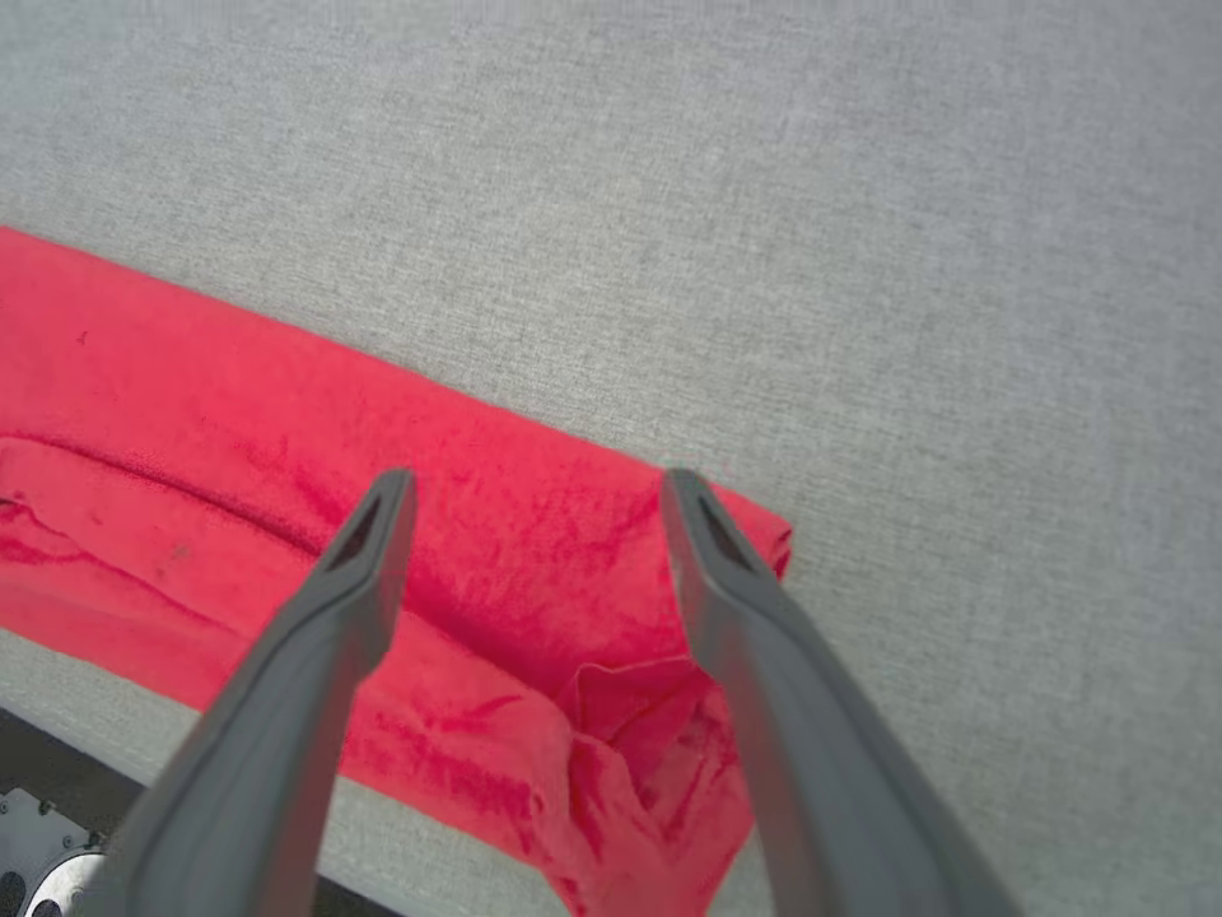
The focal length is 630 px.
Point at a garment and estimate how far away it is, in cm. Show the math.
Position in the image: (164, 419)
Endpoints: (146, 686), (300, 330)
Apparent size = sqrt((300 - 146)^2 + (686 - 330)^2) = 388 px
Actual size ≈ 12.4 cm
Depth = focal length * actual size / apparent size = 630 * 12.4 / 388 = 20.1 cm
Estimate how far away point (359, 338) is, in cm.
20.4
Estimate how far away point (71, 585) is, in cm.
19.6
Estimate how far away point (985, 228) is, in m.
0.187
